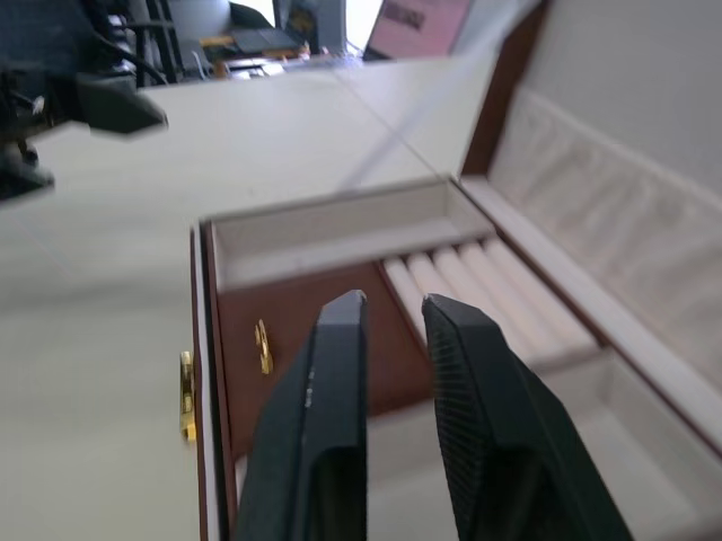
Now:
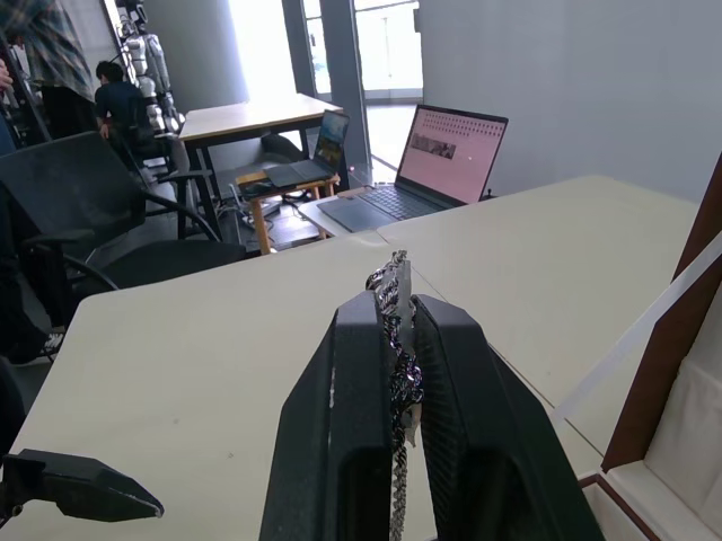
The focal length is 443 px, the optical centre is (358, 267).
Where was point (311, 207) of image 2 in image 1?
[276, 68]
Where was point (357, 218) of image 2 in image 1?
hidden
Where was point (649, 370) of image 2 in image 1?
[492, 93]
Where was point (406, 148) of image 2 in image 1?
[377, 18]
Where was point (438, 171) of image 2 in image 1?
[405, 42]
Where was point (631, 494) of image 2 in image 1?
[471, 189]
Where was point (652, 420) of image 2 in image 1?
[494, 140]
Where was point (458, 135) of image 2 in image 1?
[428, 4]
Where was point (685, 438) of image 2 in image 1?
[509, 144]
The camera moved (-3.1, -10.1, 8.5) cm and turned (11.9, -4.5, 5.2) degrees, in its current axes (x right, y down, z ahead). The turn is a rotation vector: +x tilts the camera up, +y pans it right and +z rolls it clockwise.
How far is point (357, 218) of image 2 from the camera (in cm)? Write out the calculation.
In image 1: hidden, so can't triangulate
Depth by eye: about 106.3 cm
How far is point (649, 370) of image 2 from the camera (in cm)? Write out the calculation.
In image 1: (492, 93)
Lens distortion: small
With the camera's turn undone = (492, 93) rotated by (-11.9, 4.5, -5.2) degrees = (510, 177)
Parallax in y = 177 - 370 = -193 px
Pixels from centre = 177 - 267 = -90 px
Depth = (focal length * move down - pixels from centre * move ahead) / parallax = (443 * (-10.1) - (-90) * 8.5) / (-193) = (-4474.3 - (-765)) / (-193) = -3709.3 / (-193) = 19.2 cm
